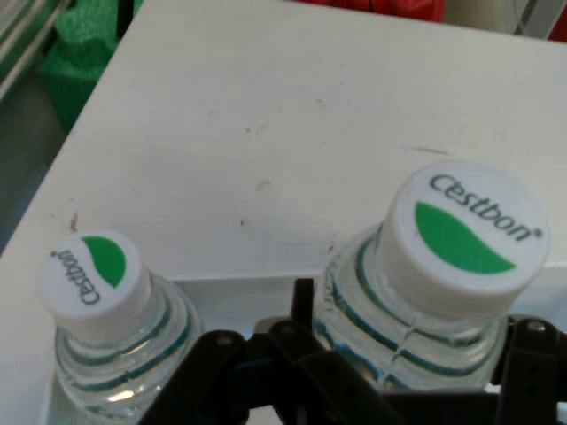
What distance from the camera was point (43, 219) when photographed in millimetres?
400

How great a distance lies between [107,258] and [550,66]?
48.3cm

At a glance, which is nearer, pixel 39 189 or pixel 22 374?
pixel 22 374

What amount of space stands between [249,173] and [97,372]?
259 millimetres

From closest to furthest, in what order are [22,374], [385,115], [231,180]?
1. [22,374]
2. [231,180]
3. [385,115]

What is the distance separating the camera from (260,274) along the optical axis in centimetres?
29.0

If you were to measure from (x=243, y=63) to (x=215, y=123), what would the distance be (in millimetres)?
79

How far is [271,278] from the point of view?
0.291m

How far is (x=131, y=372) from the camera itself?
192 millimetres

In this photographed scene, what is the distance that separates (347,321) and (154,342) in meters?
0.081

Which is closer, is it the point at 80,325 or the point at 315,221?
the point at 80,325

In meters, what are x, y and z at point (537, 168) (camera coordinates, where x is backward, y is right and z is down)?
(-0.438, 0.205, -0.035)

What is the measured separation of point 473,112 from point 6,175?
0.584 metres

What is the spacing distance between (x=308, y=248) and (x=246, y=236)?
0.047m

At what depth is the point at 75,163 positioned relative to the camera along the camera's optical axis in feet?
1.411

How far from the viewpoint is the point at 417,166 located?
43.7 cm

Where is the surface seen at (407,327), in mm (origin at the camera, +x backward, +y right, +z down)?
(-129, 29, 28)

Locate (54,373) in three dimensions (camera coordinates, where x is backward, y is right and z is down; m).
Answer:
(-0.260, -0.110, 0.078)

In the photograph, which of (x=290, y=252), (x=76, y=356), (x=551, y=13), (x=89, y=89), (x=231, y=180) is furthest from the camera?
(x=551, y=13)

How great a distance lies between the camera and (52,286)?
6.31 inches

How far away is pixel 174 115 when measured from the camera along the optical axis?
0.462m

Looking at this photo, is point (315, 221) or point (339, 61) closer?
point (315, 221)

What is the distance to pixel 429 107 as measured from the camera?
18.64 inches
